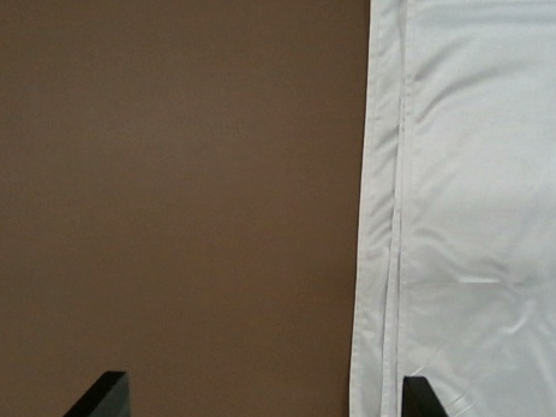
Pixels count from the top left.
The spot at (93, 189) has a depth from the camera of 614 mm.
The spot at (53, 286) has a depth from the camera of 632 mm.
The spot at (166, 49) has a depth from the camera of 589 mm.
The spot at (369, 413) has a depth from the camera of 613 mm.
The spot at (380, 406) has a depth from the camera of 611 mm.
